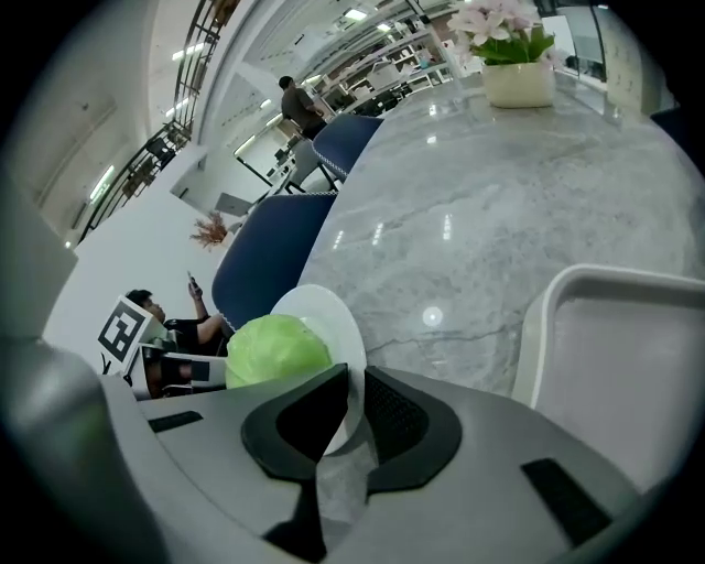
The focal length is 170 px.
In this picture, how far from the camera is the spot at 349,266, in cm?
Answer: ~18.6 centimetres
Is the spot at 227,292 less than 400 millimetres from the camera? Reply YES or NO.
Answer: YES
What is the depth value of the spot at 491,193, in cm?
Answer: ~11.5 centimetres
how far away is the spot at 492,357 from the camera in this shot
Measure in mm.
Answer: ~78 millimetres
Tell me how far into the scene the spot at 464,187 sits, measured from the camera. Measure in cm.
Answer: ~13.5 centimetres
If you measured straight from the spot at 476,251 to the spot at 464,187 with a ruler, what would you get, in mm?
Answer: ~80 millimetres
